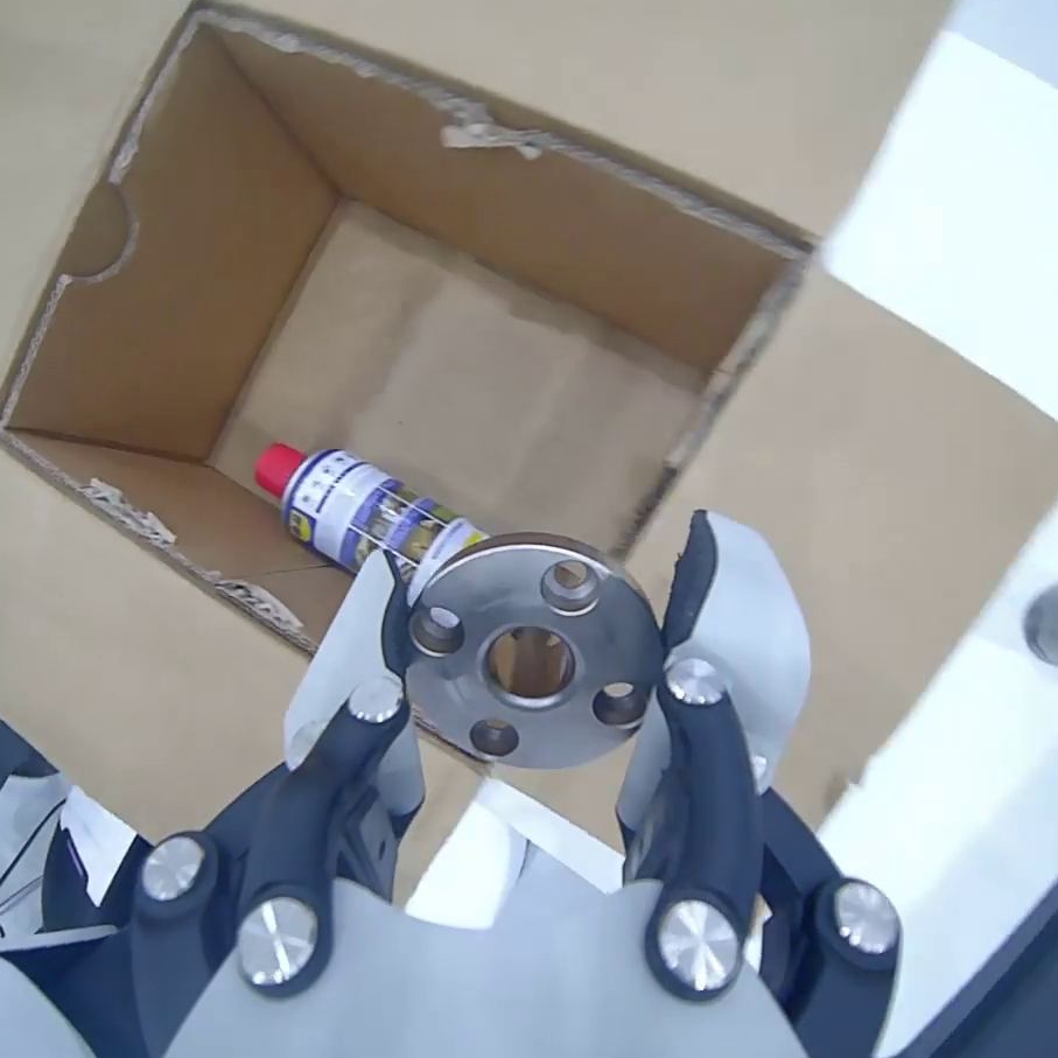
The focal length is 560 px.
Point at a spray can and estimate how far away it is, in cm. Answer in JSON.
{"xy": [348, 509], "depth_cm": 32.5}
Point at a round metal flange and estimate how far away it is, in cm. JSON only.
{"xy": [555, 594], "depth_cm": 10.4}
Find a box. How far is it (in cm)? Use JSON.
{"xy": [498, 235], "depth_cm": 31.7}
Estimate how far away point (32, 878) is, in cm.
69.6
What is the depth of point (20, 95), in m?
0.231
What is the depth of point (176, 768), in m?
0.243
